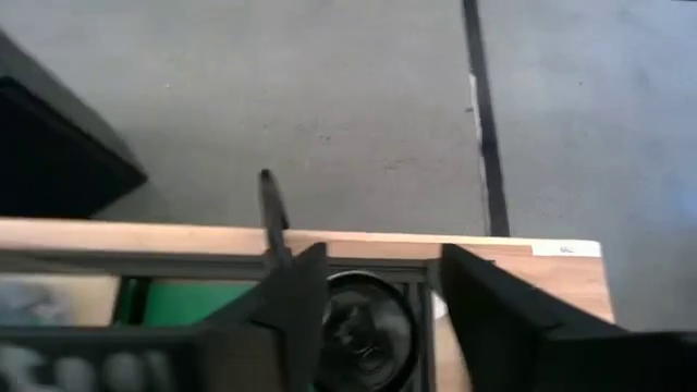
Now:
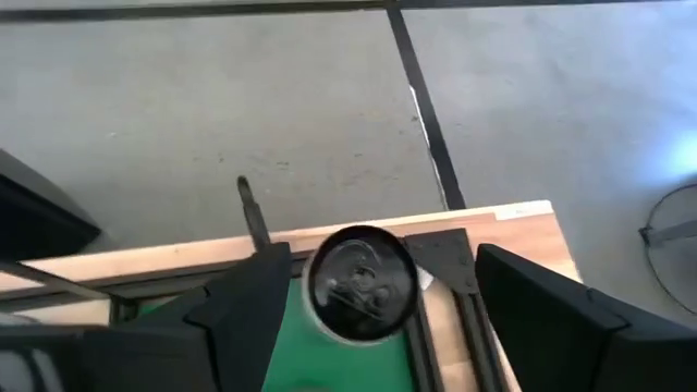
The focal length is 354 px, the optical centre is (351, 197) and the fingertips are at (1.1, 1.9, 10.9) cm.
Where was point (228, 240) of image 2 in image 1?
[241, 230]
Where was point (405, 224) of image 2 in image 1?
[433, 243]
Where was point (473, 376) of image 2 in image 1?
out of view
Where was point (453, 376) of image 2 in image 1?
out of view
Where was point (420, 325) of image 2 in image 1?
[426, 360]
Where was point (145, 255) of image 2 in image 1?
[160, 235]
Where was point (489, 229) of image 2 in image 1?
[522, 263]
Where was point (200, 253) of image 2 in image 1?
[212, 241]
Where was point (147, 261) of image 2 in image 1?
[164, 241]
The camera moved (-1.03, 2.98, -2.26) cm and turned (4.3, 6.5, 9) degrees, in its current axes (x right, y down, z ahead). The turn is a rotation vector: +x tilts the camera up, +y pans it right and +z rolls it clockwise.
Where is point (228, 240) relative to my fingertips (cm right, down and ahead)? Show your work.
In image 1: (241, 230)
Lens distortion: small
With the camera's turn undone = (241, 230) rotated by (-4.3, -6.5, -9) degrees = (203, 280)
Disparity in y = 280 - 240 = 40 px
Pixels from centre = 280 - 197 = 83 px
Depth = (focal length * move down - pixels from centre * move ahead) / disparity = (354 * 2.98 - 83 * (-2.26)) / 40 = (1054.92 - (-187.58)) / 40 = 1242.5 / 40 = 31.1 cm
Right of the camera = (x - centre x) * depth / focal length = (228 - 351) * 31.1 / 354 = -10.8 cm
Down from the camera = (y - centre y) * depth / focal length = (240 - 197) * 31.1 / 354 = 3.8 cm
From the fingertips = (right, down, depth) - fingertips = (-10.8, 3.8, 31.1) - (1.1, 1.9, 10.9) = (-11.9, 1.9, 20.2) cm
Would the fingertips close on that exact spot? no
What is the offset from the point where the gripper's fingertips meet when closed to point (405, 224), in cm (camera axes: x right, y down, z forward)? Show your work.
In image 1: (433, 243)
Lens distortion: small
With the camera's turn undone = (433, 243) rotated by (-4.3, -6.5, -9) degrees = (401, 259)
Disparity in y = 259 - 224 = 35 px
Pixels from centre = 259 - 197 = 62 px
Depth = (focal length * move down - pixels from centre * move ahead) / disparity = (354 * 2.98 - 62 * (-2.26)) / 35 = (1054.92 - (-140.12)) / 35 = 1195.04 / 35 = 34.1 cm
Right of the camera = (x - centre x) * depth / focal length = (405 - 351) * 34.1 / 354 = 5.2 cm
Down from the camera = (y - centre y) * depth / focal length = (224 - 197) * 34.1 / 354 = 2.6 cm
From the fingertips = (right, down, depth) - fingertips = (5.2, 2.6, 34.1) - (1.1, 1.9, 10.9) = (4.1, 0.7, 23.2) cm
Would the fingertips close on that exact spot? no
